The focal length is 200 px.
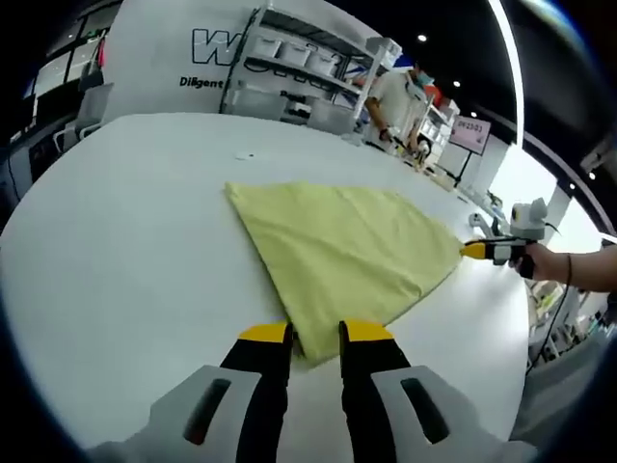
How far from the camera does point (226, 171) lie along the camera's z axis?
278 millimetres

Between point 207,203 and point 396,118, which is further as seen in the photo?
point 396,118

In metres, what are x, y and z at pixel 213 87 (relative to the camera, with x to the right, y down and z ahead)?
(-1.160, -1.664, 1.726)

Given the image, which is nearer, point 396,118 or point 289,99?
point 396,118

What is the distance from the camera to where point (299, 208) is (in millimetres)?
237

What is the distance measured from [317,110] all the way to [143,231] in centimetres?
221.8

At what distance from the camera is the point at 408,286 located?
177 mm

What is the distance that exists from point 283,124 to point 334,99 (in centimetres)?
228.6

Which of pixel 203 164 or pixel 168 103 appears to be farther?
pixel 168 103

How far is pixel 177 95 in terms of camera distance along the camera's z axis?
1.528m

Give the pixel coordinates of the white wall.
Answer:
[216,48]

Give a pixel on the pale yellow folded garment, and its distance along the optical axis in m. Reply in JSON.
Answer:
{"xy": [338, 246], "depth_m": 0.195}

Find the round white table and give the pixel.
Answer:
(117,250)

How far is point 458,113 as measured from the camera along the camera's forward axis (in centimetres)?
353.2

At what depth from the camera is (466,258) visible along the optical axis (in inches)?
12.67

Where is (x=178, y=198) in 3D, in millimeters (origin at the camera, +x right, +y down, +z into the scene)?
(-151, -37, 192)

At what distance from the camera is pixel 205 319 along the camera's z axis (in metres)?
0.107

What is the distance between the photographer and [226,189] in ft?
0.771

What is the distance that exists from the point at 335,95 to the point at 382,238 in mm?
3034

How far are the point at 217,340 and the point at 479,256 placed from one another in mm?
370
